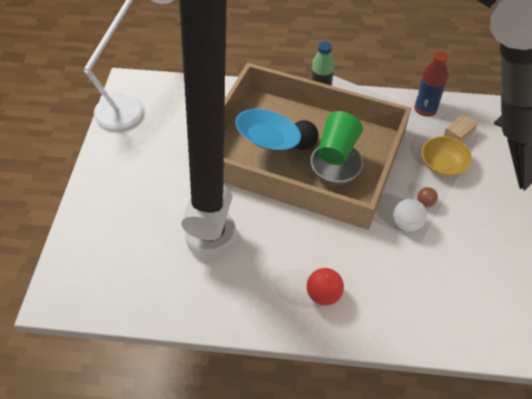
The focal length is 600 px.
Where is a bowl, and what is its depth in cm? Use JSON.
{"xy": [446, 155], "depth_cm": 135.7}
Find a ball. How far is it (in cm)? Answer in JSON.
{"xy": [410, 214], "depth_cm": 119.6}
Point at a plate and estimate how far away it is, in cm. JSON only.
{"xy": [268, 129], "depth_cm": 132.7}
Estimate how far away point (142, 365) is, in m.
1.861
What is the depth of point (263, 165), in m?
1.345
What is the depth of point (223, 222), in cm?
113.3
